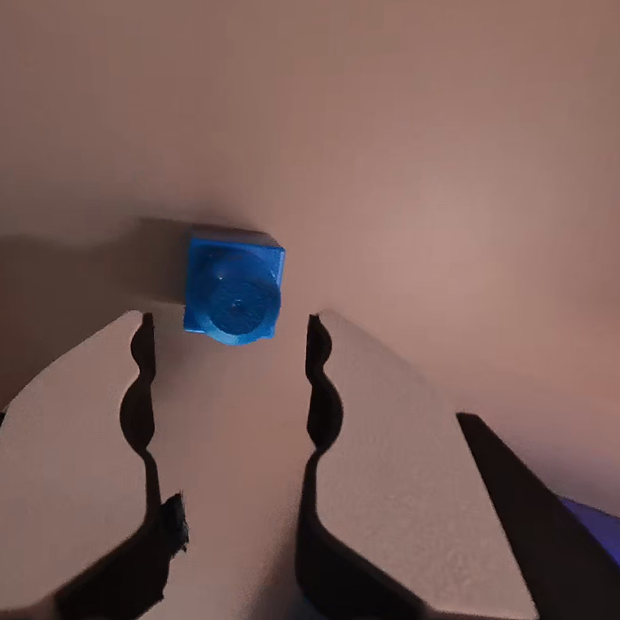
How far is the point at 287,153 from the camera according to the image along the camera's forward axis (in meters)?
0.20

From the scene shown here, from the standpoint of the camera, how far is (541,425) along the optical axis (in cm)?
25.7

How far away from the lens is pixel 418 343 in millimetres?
233

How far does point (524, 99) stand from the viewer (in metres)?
0.22

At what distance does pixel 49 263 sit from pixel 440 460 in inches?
6.56

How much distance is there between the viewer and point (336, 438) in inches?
3.44

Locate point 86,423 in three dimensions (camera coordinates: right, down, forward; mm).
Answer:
(-39, 20, 84)

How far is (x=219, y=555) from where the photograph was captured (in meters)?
0.24

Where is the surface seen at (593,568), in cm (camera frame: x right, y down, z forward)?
(3.6, 3.4, 7.1)

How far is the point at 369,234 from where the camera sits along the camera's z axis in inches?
8.50

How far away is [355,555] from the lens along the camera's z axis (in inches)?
2.65

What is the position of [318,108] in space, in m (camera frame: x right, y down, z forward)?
(0.000, -0.072, 0.200)

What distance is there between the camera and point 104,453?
0.08 meters
